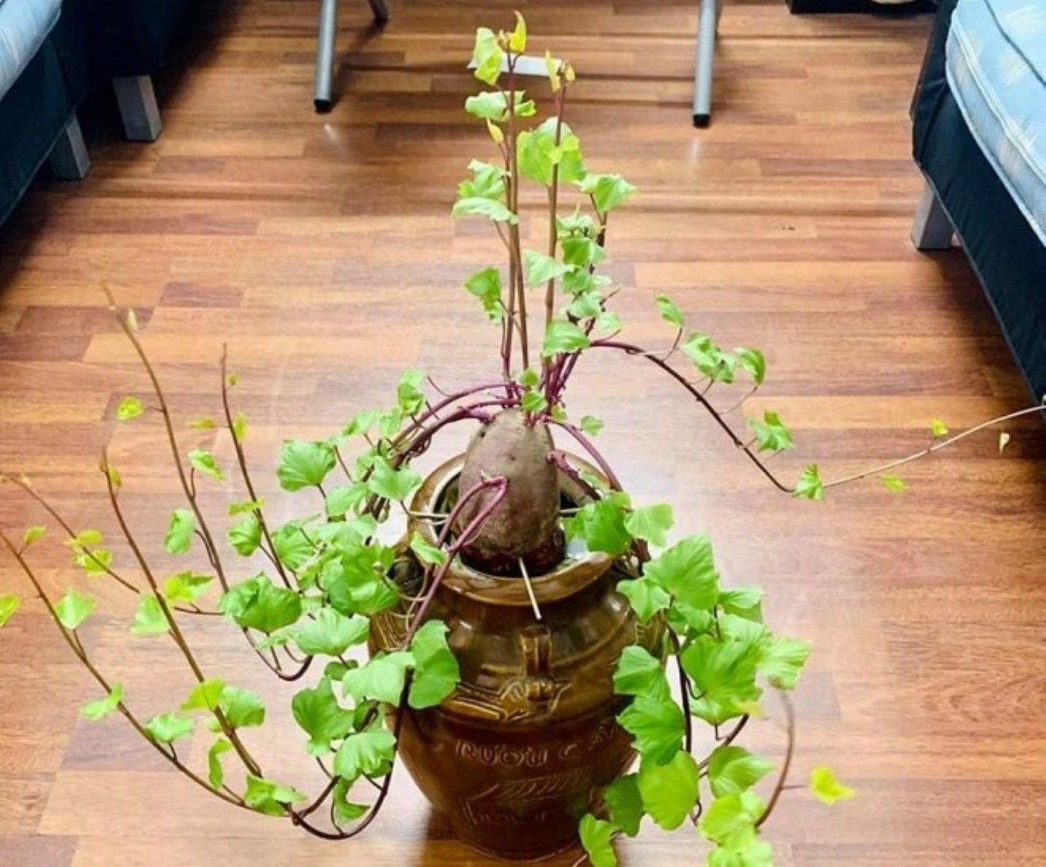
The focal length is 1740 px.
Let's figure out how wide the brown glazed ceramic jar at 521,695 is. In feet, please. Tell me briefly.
Around 0.6 ft across.
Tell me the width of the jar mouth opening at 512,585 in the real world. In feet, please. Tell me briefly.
Just about 0.5 ft.
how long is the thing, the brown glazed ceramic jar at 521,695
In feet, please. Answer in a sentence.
I'd say 1.0 ft.
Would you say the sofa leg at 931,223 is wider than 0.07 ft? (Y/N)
Y
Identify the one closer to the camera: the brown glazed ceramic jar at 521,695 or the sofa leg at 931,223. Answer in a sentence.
The brown glazed ceramic jar is closest.
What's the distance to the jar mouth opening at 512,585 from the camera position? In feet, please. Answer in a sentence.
The depth is 4.3 ft.
